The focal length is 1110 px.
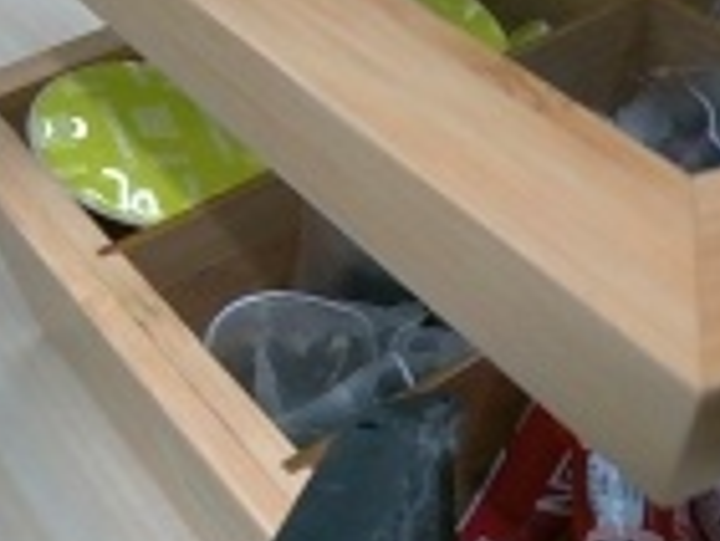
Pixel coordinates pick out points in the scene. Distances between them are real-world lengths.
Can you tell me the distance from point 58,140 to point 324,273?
0.065 m

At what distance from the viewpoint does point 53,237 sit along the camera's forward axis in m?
0.231

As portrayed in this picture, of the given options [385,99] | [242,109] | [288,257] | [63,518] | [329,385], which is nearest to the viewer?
[385,99]

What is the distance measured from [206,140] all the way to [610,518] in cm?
14.9

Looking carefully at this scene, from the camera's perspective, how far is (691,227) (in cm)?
8.9

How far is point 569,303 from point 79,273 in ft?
0.508

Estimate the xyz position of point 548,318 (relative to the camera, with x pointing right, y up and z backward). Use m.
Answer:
(0.015, -0.004, -0.085)

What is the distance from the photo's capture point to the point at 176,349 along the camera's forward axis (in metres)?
0.201

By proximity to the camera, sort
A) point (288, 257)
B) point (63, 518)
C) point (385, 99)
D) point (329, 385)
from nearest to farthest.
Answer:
1. point (385, 99)
2. point (329, 385)
3. point (288, 257)
4. point (63, 518)

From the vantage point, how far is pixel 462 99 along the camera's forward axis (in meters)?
0.106

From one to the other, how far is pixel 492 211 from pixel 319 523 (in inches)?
1.16

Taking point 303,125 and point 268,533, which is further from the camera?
point 268,533

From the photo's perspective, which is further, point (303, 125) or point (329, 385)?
point (329, 385)

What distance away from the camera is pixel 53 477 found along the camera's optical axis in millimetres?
286

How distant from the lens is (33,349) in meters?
0.322

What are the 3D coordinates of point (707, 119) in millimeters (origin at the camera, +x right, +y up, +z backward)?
(75, 33, -236)

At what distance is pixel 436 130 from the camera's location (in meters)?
0.101

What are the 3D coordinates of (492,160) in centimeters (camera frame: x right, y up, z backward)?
(1.2, 0.9, -9.7)

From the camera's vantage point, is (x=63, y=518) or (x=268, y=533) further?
(x=63, y=518)

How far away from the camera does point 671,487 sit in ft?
0.257

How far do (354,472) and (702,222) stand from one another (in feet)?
0.114

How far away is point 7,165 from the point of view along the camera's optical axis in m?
0.253
